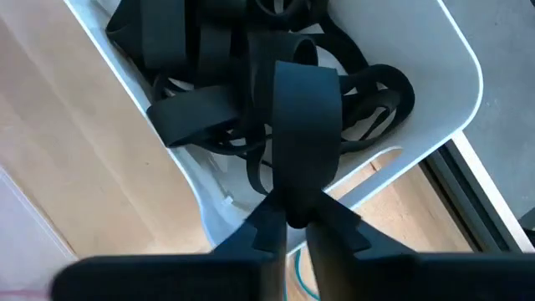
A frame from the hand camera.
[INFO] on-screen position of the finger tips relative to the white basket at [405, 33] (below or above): below
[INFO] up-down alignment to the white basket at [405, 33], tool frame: 6.3 cm up
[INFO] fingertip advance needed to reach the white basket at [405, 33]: 5.2 cm
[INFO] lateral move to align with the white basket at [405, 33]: 5.6 cm right
